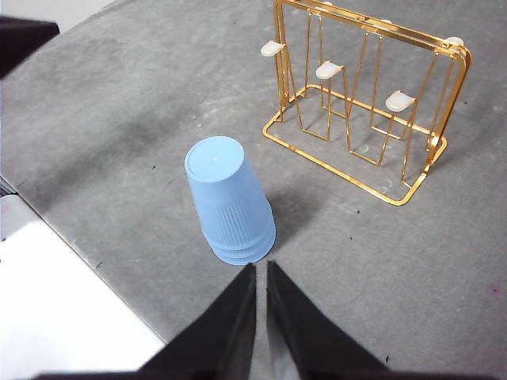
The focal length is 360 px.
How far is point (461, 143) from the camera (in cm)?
47.2
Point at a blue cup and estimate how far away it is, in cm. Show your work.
Location: (231, 203)
Endpoints: (196, 209), (262, 191)
Span in the image = √((262 - 196)² + (209 - 191)²) = 68 px
True span ≈ 6.9 cm
Distance = focal length × true span / span in the image = 360 × 6.9 / 68 = 36.5 cm
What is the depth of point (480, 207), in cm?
41.7
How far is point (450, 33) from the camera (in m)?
0.601
